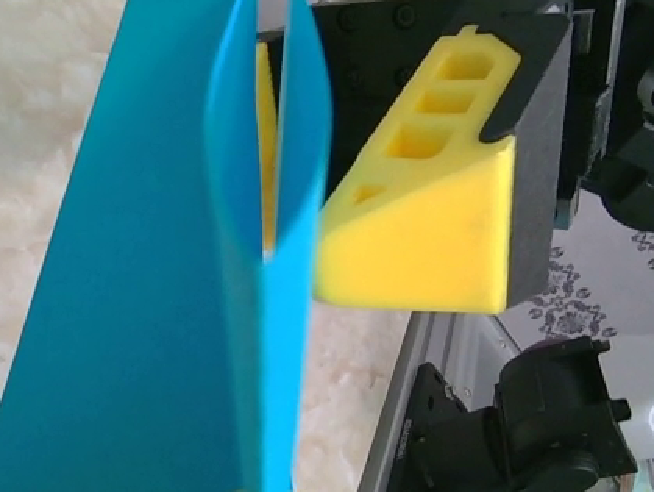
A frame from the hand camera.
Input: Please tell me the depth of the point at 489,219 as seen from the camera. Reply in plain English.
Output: The point at 489,219 sits about 10.5 cm away.
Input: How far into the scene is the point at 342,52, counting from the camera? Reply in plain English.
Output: It's 15.2 cm away.
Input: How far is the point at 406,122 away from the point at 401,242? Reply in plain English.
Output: 2.2 cm
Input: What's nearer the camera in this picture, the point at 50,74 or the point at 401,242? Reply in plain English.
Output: The point at 401,242, I think.
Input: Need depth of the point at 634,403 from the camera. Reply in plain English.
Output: The point at 634,403 sits about 36.4 cm away.
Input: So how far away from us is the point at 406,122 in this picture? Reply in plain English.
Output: Looks like 10.9 cm.
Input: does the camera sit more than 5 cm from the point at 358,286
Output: Yes
